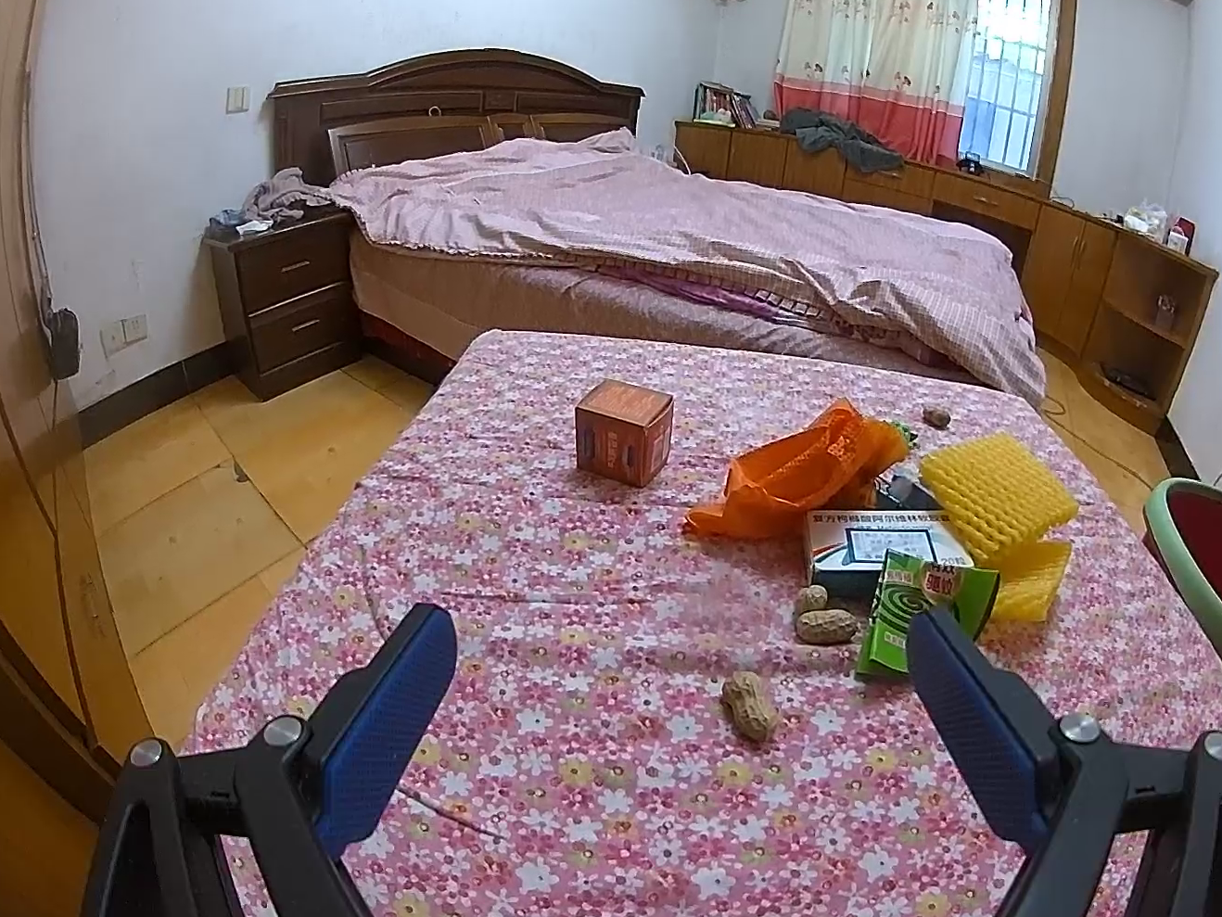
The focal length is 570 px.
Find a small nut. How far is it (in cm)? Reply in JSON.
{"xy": [746, 700], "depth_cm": 21.1}
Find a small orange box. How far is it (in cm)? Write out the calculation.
Position in the image: (623, 424)
Edges: (576, 421), (669, 444)
Apparent size = sqrt((669 - 576)**2 + (444 - 421)**2) = 96 px
Real size ~ 5.8 cm
Distance = focal length * real size / apparent size = 570 * 5.8 / 96 = 34.4 cm
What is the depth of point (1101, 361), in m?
2.237
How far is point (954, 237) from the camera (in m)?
1.699
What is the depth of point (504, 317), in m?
1.223
